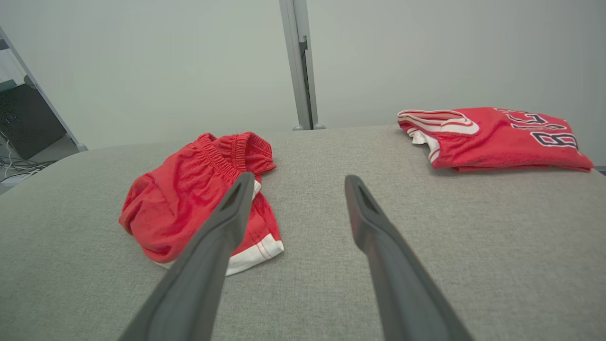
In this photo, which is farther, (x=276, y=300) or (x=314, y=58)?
(x=314, y=58)

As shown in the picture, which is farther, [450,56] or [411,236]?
[450,56]

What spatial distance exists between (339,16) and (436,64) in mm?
280

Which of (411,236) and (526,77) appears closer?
(411,236)

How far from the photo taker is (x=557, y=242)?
0.654 ft

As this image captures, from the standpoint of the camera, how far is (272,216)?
0.257 meters

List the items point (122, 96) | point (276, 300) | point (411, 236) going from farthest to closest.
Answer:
1. point (122, 96)
2. point (411, 236)
3. point (276, 300)

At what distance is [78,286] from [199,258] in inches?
11.04

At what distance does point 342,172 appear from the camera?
315mm

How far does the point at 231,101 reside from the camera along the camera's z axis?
74.4cm

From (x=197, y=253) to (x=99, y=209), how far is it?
1.211 feet

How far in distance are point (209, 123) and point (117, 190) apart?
0.488 m

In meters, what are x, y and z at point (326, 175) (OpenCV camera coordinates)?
(0.034, 0.011, 0.314)

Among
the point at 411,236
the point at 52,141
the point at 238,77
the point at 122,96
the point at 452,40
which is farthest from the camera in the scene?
the point at 52,141

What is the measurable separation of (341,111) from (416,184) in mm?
473

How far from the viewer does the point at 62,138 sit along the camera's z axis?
1.829 m

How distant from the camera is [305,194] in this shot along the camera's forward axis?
0.288 metres

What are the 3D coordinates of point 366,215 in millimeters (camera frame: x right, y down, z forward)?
(24, 18, 85)

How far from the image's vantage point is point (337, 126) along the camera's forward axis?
0.741 meters

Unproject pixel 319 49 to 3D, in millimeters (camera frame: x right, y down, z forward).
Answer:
(50, -317, 622)

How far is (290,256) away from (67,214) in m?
0.350

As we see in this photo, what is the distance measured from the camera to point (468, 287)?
0.596 feet

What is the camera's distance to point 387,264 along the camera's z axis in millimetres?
69
